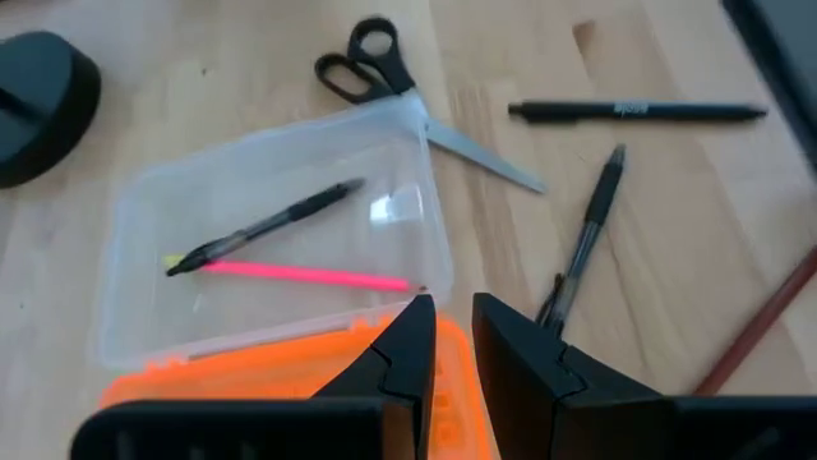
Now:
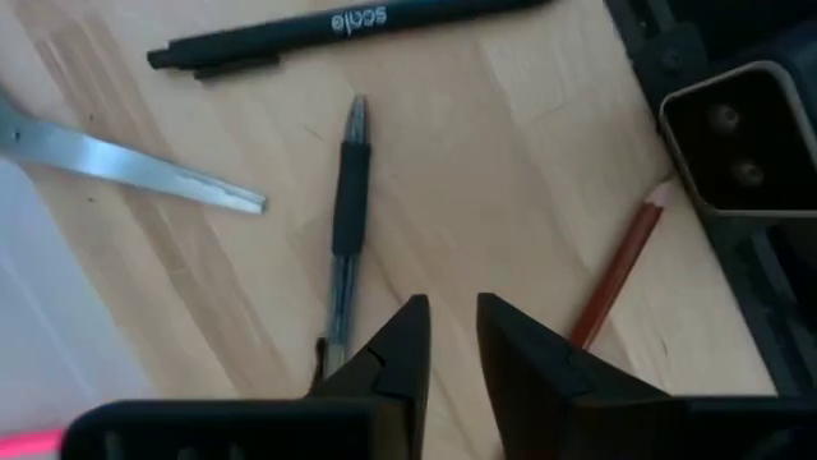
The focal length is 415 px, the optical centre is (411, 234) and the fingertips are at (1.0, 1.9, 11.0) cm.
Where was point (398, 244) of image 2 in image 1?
[624, 231]
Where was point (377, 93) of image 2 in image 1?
[631, 148]
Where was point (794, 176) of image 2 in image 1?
out of view
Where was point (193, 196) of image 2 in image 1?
[501, 172]
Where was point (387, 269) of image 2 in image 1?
[614, 243]
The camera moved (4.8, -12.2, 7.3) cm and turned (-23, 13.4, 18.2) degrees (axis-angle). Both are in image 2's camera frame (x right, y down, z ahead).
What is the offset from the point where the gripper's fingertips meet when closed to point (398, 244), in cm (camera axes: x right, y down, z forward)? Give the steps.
Match in image 1: (624, 231)
Lens distortion: small
With the camera's turn undone = (624, 231) rotated by (23, -13.4, -18.2) degrees = (491, 9)
Parallax in y = 9 - 244 = -235 px
Pixels from centre = 9 - 234 = -225 px
Depth = (focal length * move down - pixels from centre * move ahead) / parallax = (415 * (-12.2) - (-225) * 7.3) / (-235) = (-5063 - (-1642.5)) / (-235) = -3420.5 / (-235) = 14.6 cm
Right of the camera = (x - centre x) * depth / focal length = (398 - 411) * 14.6 / 415 = -0.5 cm
Down from the camera = (y - centre y) * depth / focal length = (244 - 234) * 14.6 / 415 = 0.4 cm
Offset = (right, down, depth) - fingertips = (-0.5, 0.4, 14.6) - (1.0, 1.9, 11.0) = (-1.5, -1.5, 3.6) cm
Between the fingers? no
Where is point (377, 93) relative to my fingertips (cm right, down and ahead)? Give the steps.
Match in image 1: (631, 148)
Lens distortion: small
With the camera's turn undone = (631, 148) rotated by (23, -13.4, -18.2) degrees = (482, -95)
Parallax in y = -95 - 93 = -188 px
Pixels from centre = -95 - 234 = -329 px
Depth = (focal length * move down - pixels from centre * move ahead) / parallax = (415 * (-12.2) - (-329) * 7.3) / (-188) = (-5063 - (-2401.7)) / (-188) = -2661.3 / (-188) = 14.2 cm
Right of the camera = (x - centre x) * depth / focal length = (377 - 411) * 14.2 / 415 = -1.2 cm
Down from the camera = (y - centre y) * depth / focal length = (93 - 234) * 14.2 / 415 = -4.8 cm
Offset = (right, down, depth) - fingertips = (-1.2, -4.8, 14.2) - (1.0, 1.9, 11.0) = (-2.2, -6.7, 3.2) cm
Between the fingers? no
